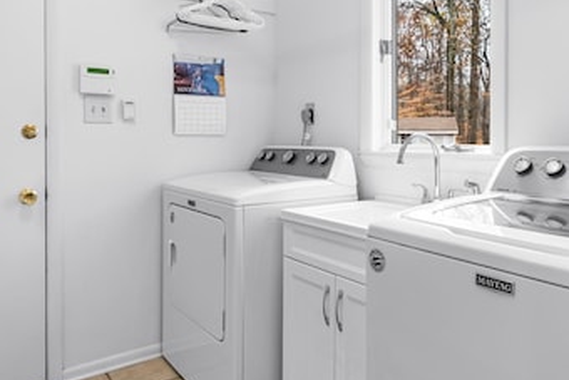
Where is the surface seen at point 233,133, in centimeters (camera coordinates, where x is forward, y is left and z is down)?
(269, 30, -34)

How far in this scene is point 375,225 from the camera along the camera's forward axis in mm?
1180

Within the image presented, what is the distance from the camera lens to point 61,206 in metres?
2.17

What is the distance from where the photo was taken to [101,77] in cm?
221

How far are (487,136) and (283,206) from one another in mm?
866

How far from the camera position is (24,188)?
208 cm

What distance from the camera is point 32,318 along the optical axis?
2.16m

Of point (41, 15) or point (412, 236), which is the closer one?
point (412, 236)

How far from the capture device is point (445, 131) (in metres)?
1.98

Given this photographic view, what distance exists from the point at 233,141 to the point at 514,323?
200 centimetres

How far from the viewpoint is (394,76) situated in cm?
225

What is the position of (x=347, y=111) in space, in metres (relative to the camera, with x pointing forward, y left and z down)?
(2.33, -0.31, -0.40)

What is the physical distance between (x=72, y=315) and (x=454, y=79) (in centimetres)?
208

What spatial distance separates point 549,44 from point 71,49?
1.99 m

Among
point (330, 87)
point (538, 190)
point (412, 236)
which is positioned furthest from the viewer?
point (330, 87)

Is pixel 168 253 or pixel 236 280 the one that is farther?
pixel 168 253

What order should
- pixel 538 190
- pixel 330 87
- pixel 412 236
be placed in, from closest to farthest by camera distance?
pixel 412 236, pixel 538 190, pixel 330 87

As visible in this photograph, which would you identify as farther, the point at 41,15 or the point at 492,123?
the point at 41,15

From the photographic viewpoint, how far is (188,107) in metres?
2.51

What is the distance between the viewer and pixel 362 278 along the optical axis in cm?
154

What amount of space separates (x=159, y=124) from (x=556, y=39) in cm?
181

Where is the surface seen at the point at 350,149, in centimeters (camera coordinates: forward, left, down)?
(232, -32, -21)

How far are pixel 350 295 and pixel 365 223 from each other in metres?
0.24
